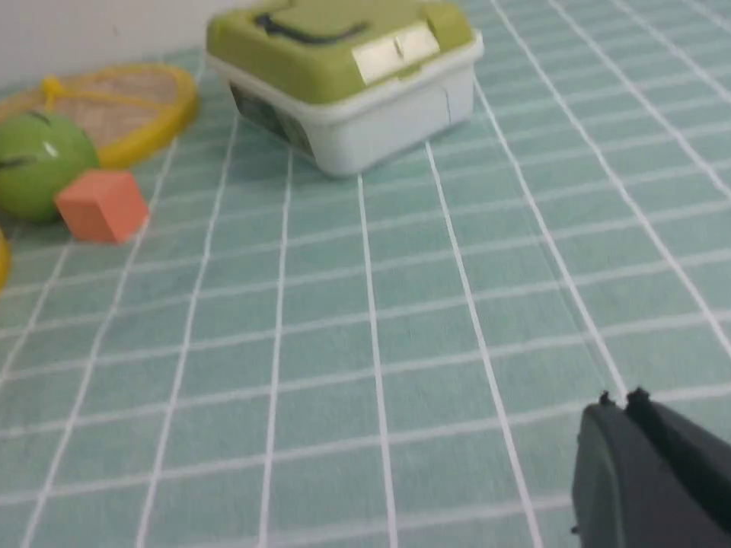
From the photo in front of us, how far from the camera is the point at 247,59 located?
0.483 metres

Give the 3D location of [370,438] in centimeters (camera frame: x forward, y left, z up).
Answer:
(28.6, -0.2, -6.9)

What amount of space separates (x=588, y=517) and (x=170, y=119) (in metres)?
0.530

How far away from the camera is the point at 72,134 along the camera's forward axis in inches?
18.28

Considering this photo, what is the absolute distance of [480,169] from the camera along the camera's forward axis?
0.446 m

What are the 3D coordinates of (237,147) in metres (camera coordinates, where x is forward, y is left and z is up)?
(0.537, 0.099, 0.099)

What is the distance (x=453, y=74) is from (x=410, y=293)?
0.596 feet

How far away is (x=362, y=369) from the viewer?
319 mm

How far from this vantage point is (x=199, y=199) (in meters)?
0.478

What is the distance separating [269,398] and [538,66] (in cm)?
37.3

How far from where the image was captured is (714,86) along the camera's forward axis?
479mm

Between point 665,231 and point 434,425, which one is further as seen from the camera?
point 665,231

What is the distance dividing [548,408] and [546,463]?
1.09 inches

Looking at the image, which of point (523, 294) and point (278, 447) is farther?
point (523, 294)

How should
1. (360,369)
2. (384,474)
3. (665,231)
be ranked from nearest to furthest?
(384,474)
(360,369)
(665,231)

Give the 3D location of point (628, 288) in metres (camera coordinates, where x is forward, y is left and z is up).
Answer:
(0.332, -0.125, -0.007)

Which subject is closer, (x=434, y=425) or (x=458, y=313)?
(x=434, y=425)

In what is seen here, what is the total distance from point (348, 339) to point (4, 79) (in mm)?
649

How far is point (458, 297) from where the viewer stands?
0.348m

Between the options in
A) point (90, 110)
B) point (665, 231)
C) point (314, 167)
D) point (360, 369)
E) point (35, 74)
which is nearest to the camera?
point (360, 369)

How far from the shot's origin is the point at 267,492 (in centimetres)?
27.3

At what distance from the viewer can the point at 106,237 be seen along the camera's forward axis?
1.471ft

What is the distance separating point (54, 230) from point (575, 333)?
14.03 inches
